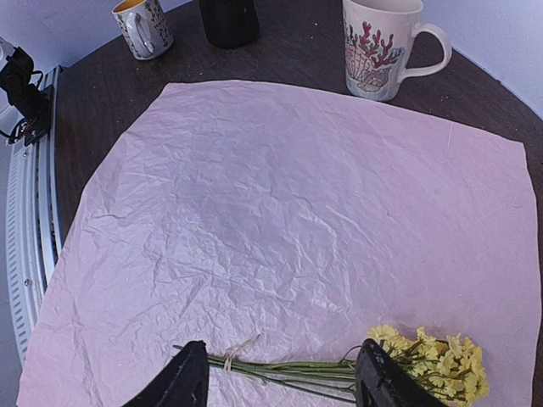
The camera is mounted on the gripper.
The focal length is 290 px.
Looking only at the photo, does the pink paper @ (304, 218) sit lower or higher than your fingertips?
The pink paper @ (304, 218) is higher in the photo.

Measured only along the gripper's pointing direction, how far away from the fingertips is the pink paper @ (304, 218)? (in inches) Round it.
8 in or so.

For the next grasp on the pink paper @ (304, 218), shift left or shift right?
It's right for the pink paper @ (304, 218).

